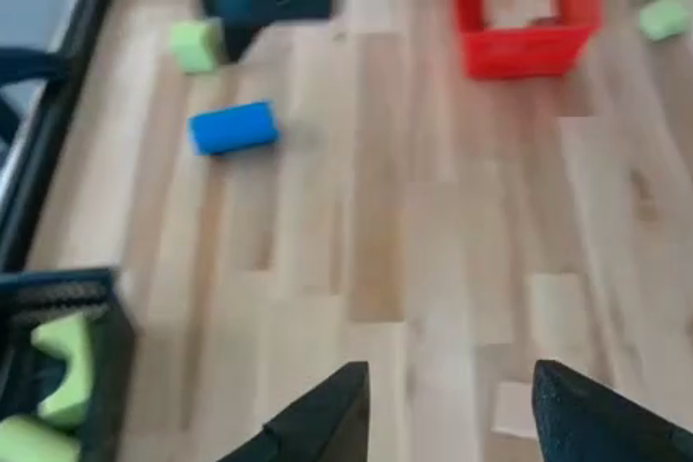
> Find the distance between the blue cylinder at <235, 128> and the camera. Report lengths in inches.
16.2 in
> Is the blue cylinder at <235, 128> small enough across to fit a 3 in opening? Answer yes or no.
yes
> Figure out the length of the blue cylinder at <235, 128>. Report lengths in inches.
2.5 in
